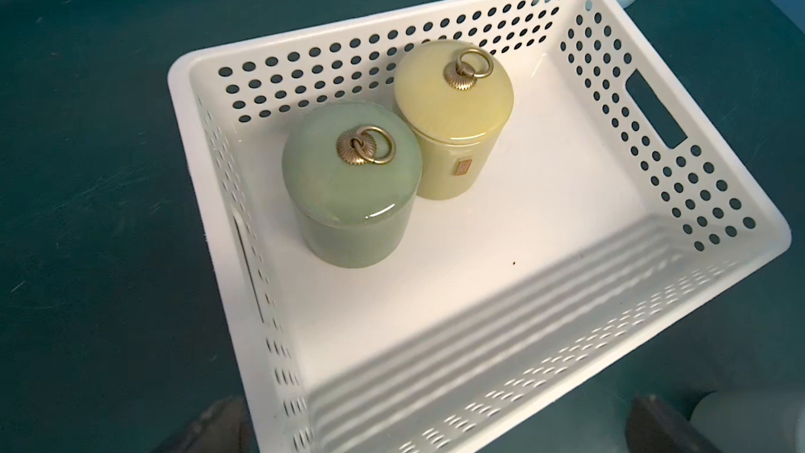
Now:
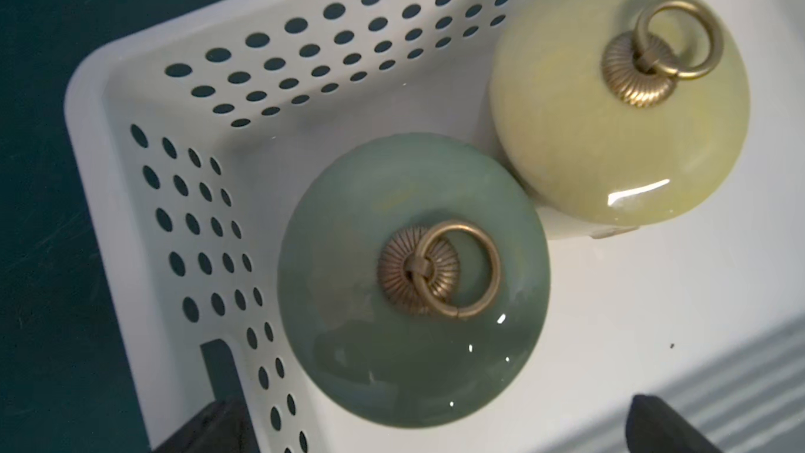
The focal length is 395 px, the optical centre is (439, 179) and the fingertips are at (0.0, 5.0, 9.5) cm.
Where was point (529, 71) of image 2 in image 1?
[412, 77]
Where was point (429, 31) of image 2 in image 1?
[365, 75]
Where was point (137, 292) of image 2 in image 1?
[206, 174]
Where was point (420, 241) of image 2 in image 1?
[356, 132]
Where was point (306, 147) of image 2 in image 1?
[281, 140]
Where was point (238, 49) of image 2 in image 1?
[260, 65]
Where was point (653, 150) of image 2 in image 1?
[468, 108]
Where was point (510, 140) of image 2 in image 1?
[404, 107]
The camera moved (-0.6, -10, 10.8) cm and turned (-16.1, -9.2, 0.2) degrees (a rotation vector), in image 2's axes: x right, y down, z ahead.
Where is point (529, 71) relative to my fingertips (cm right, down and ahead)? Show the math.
Same point in image 1: (412, 77)
Lens distortion: small, but non-square pixels can throw off triangulation
Depth by eye ≈ 11.7 cm
Right of the camera ≈ 2.7 cm
Down from the camera ≈ -3.0 cm
Offset = (right, down, depth) − fingertips = (2.7, -3.0, 11.7) − (0.0, 5.0, 9.5) = (2.7, -8.0, 2.2) cm
Is that point where the fingertips would close? no
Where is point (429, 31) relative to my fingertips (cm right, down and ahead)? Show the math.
Same point in image 1: (365, 75)
Lens distortion: small
With the camera's turn undone = (365, 75) rotated by (16.1, 9.2, -0.2) degrees = (424, -54)
Parallax in y = -54 − 31 = -85 px
Pixels from centre = -54 − 179 = -233 px
Depth = (focal length × move down − pixels from centre × move ahead) ÷ parallax = (395 × (-10) − (-233) × 10.8) ÷ (-85) = (-3950 − (-2516.4)) ÷ (-85) = -1433.6 ÷ (-85) = 16.9 cm
Right of the camera ≈ -0.5 cm
Down from the camera ≈ -5.9 cm
Offset = (right, down, depth) − fingertips = (-0.5, -5.9, 16.9) − (0.0, 5.0, 9.5) = (-0.5, -10.9, 7.4) cm
Is that point where the fingertips would close? no
